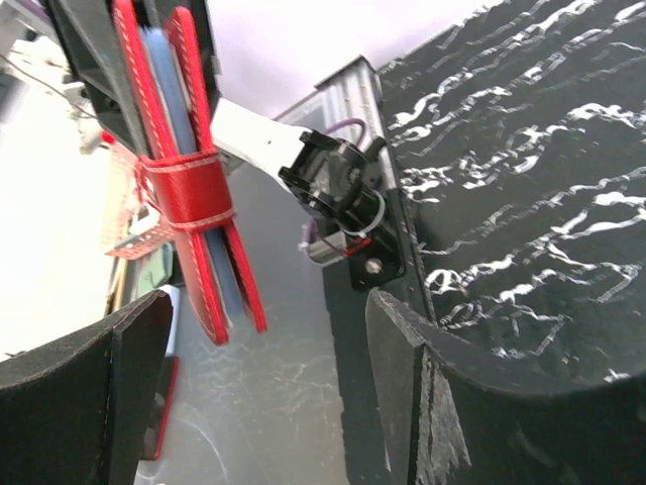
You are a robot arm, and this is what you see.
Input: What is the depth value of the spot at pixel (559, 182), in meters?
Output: 0.452 metres
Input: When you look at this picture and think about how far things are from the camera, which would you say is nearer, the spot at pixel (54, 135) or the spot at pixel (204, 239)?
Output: The spot at pixel (204, 239)
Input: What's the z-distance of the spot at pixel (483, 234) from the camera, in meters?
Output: 0.474 metres
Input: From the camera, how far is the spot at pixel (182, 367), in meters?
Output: 0.680 metres
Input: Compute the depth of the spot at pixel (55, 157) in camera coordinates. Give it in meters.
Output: 2.404 metres
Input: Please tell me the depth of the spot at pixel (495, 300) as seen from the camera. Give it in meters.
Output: 0.439 metres
